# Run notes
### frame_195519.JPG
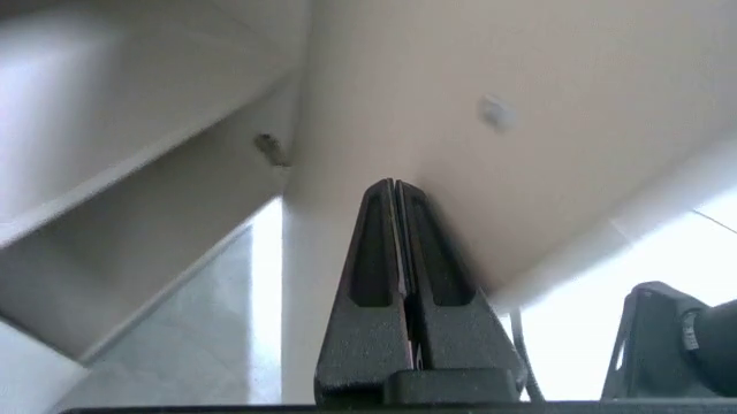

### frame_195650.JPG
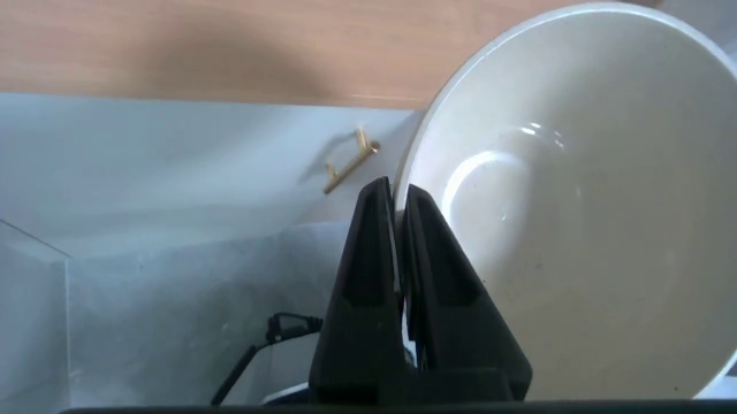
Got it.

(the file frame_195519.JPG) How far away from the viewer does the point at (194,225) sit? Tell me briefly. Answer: The depth is 58.8 cm.
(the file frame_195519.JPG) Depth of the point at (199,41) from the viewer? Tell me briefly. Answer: Roughly 44.5 cm from the viewpoint.
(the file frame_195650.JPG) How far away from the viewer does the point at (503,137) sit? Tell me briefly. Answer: About 18.5 cm.
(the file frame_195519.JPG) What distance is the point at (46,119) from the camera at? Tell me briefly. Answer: I'd say 32.2 cm.
